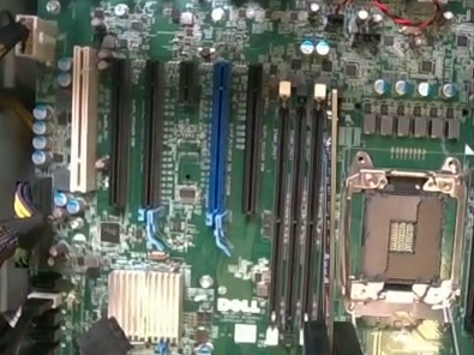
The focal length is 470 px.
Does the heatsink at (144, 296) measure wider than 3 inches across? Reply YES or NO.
NO
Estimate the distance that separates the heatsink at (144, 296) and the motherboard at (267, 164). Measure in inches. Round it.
4
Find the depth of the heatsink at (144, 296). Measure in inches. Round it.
11
